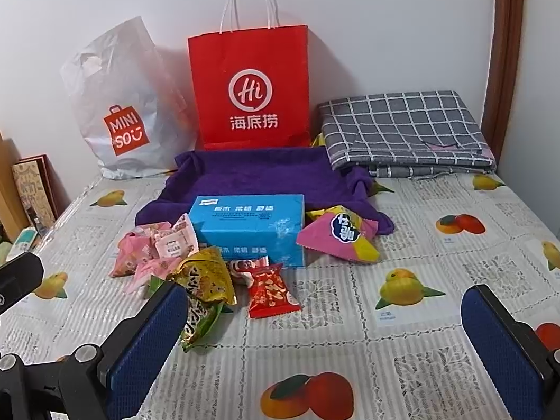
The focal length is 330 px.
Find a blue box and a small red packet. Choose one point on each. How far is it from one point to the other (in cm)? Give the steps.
Blue box: pixel (248, 227), depth ≈ 37.7 cm
Small red packet: pixel (272, 298), depth ≈ 33.3 cm
Gap across the image ≈ 8.0 cm
Depth gap = 37.7 - 33.3 = 4.4 cm
Straight-line distance = √(gap across the image² + depth gap²) = √(8.0² + 4.4²) = 9.1 cm
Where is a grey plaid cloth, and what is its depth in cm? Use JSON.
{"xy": [395, 134], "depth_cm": 64.2}
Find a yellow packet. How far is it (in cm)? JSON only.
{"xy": [204, 274], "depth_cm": 30.8}
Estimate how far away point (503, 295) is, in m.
0.334
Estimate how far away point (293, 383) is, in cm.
26.0
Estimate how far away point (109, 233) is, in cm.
44.7
